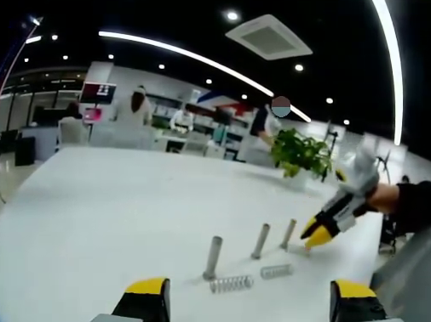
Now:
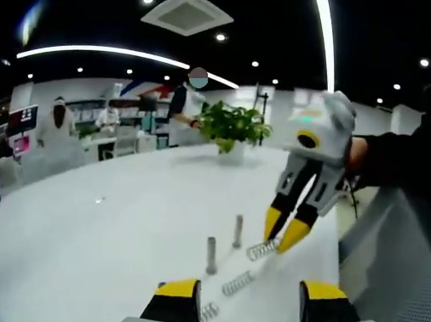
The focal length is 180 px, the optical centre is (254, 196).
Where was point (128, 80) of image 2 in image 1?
[206, 89]
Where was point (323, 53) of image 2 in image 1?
[393, 102]
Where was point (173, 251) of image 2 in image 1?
[225, 233]
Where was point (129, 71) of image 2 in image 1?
[209, 81]
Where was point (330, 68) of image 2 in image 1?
[398, 118]
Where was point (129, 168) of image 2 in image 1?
[198, 165]
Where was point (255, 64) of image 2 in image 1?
[329, 100]
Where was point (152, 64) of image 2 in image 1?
[230, 79]
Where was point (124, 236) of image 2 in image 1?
[184, 210]
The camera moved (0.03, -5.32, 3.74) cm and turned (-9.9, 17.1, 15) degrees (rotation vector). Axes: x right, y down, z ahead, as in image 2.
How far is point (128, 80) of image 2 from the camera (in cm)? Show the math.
Same point in image 1: (206, 89)
Lens distortion: too large to triangulate
Estimated depth: about 308.6 cm
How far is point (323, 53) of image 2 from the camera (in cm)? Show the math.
Same point in image 1: (393, 102)
Lens distortion: too large to triangulate
Estimated depth: about 254.4 cm
